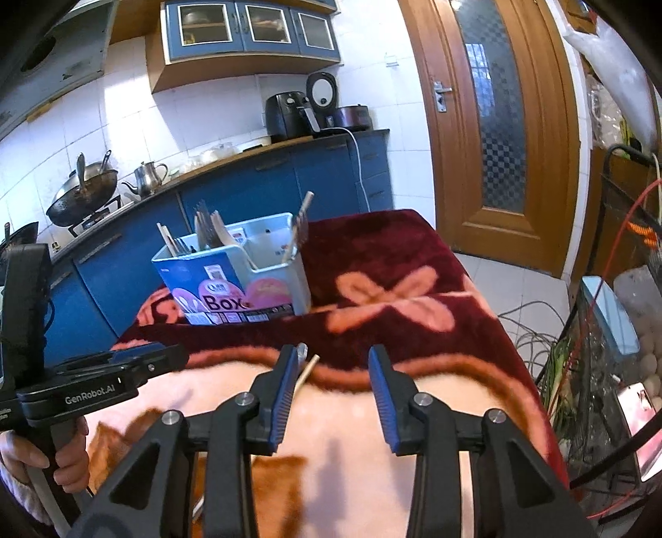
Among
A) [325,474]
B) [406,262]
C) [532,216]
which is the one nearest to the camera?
[325,474]

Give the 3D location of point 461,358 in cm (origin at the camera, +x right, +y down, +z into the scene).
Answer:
(11.8, 6.4, 20.2)

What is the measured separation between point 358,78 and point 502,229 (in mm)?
1255

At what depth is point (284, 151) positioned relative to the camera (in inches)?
33.77

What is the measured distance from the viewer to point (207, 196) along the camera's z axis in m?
0.693

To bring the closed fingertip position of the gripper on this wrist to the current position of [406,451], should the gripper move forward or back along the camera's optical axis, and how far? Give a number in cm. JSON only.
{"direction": "back", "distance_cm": 6.6}

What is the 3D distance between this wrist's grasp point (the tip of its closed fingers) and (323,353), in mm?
120

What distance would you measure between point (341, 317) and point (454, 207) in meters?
1.333

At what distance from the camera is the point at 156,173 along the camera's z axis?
0.827m

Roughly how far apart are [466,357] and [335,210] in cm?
106.6

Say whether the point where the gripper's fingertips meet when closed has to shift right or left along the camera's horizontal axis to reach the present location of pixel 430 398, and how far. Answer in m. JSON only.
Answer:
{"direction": "right", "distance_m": 0.032}

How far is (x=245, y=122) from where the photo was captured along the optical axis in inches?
45.28

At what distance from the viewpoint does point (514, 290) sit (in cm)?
106.7

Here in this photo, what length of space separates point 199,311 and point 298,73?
1.741 m

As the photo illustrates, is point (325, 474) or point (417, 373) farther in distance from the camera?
point (417, 373)

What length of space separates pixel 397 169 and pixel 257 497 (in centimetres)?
163.3

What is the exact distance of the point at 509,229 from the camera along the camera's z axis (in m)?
1.142

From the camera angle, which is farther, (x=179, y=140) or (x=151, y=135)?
(x=179, y=140)

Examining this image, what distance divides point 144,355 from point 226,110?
55.95 inches

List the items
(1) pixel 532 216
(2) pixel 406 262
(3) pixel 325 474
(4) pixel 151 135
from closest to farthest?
(3) pixel 325 474 → (2) pixel 406 262 → (4) pixel 151 135 → (1) pixel 532 216

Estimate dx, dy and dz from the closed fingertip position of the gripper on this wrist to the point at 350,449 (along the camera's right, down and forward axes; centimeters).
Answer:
(1.2, 8.2, 2.9)

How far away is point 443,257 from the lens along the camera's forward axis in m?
0.345

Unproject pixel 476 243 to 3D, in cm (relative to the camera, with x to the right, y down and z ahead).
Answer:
(85.9, -25.8, 132.2)

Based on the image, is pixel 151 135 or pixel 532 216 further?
pixel 532 216

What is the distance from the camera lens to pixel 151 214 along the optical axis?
570mm

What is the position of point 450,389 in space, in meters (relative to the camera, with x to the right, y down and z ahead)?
(0.098, 0.084, 0.180)

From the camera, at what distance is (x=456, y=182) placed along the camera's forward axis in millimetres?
1207
